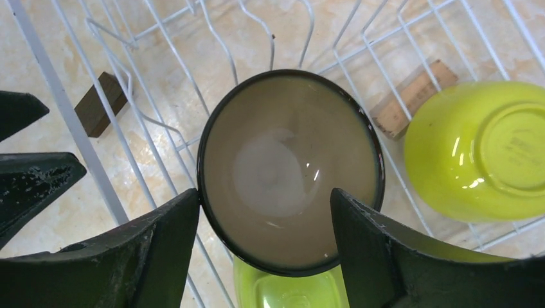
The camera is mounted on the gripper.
Input: If the camera turned away from the wood block located at x=89, y=108 by mistake, from which edge of the view would the wood block located at x=89, y=108 leave, left or right?
A. right
B. left
Output: B
Input: Mirror this picture across its vertical midline: is the dish rack located at x=394, y=33 now right or left of centre?
A. right
B. left
Output: B
